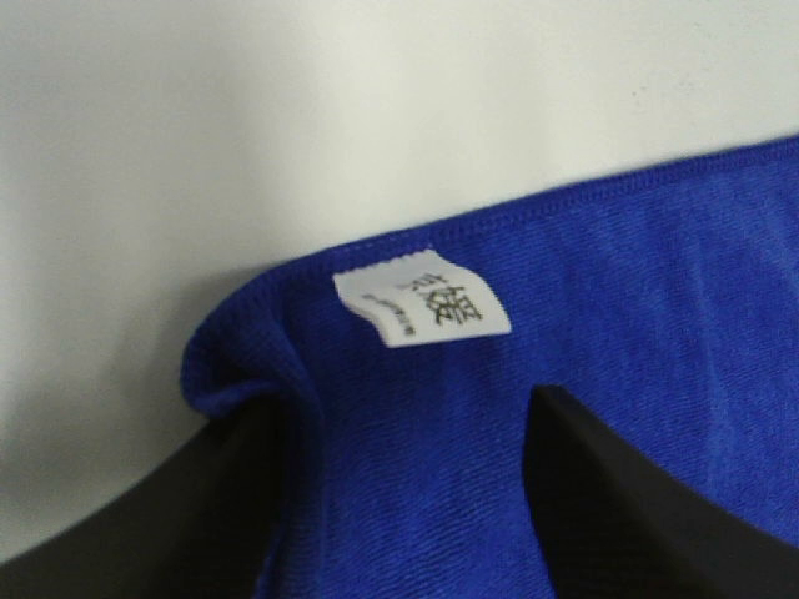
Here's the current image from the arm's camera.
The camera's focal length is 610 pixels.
fingertip advance needed to reach the towel seen at 599,300: 4.5 cm
the towel seen at 599,300 horizontal side vs hand: Right
the white tag seen at 421,307 separation from fingertips: 2.8 cm
the towel seen at 599,300 vertical alignment error from the tool axis, hand camera: Up by 0.9 cm
